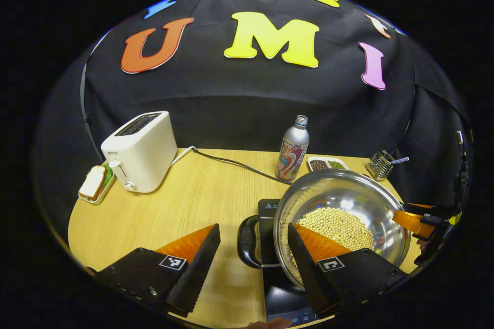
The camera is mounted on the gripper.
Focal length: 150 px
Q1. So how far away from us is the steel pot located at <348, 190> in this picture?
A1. 25.0 centimeters.

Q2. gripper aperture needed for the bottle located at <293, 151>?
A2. 6.2 centimeters.

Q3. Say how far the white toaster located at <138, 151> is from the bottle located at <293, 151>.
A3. 34.3 centimeters.

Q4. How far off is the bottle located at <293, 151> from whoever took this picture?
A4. 33.1 centimeters.

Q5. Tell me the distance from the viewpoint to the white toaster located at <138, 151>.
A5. 22.7 centimeters.

